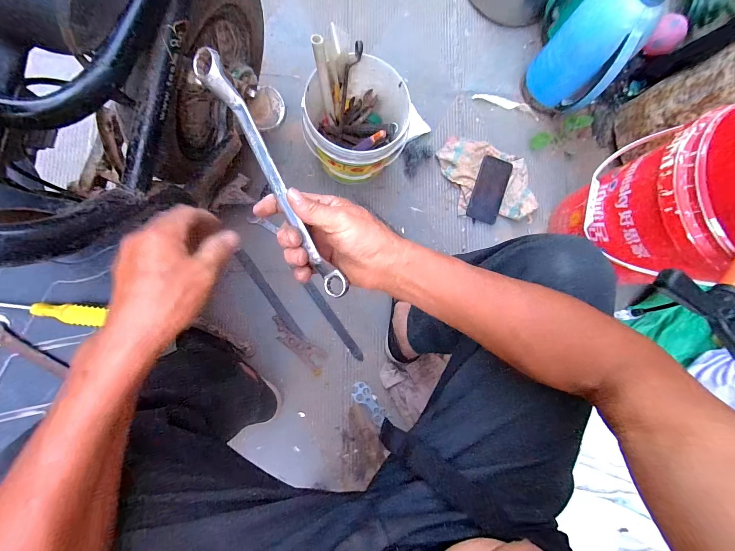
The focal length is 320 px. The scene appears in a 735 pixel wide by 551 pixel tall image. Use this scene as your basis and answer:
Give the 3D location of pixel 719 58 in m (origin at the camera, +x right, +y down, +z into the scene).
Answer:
(0.749, -0.461, 0.676)

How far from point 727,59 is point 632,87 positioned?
10.42 inches

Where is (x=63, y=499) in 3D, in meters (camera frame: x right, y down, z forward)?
(-0.191, 0.141, 0.200)

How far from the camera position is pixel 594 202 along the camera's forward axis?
0.676 m

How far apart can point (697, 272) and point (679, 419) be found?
1.530 feet

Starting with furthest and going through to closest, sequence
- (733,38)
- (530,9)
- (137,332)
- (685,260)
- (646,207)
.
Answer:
1. (530,9)
2. (733,38)
3. (646,207)
4. (685,260)
5. (137,332)

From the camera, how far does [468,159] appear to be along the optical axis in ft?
2.603

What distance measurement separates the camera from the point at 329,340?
740 mm

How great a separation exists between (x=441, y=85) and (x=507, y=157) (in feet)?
0.870

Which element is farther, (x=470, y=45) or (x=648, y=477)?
(x=470, y=45)

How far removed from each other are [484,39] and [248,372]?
3.443ft

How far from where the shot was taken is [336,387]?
2.423 ft

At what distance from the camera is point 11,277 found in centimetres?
41.2

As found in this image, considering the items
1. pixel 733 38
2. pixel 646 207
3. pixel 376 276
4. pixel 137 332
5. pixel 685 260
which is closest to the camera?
pixel 137 332

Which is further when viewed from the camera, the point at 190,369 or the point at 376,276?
the point at 190,369

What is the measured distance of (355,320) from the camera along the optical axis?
749 mm

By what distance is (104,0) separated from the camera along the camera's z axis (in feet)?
0.901

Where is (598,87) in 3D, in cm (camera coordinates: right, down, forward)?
(52.0, -42.3, 71.5)

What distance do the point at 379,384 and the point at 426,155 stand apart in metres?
0.570

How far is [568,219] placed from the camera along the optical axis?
785mm

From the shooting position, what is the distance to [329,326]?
0.740 m

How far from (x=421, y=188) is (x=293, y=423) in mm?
635

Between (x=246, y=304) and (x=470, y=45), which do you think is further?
(x=470, y=45)
